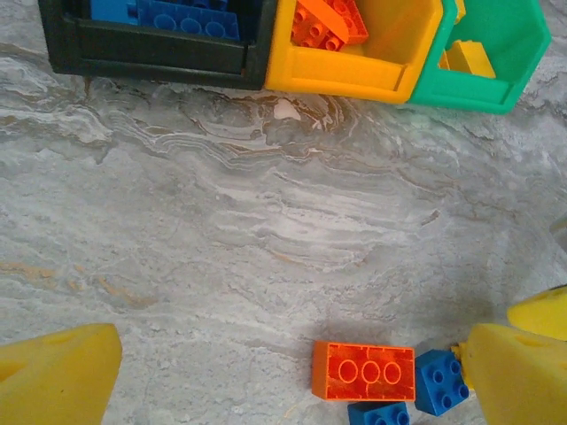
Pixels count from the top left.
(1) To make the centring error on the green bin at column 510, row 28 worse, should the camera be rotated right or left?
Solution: Left
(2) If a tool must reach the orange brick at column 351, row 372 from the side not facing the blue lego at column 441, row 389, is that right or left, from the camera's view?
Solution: Left
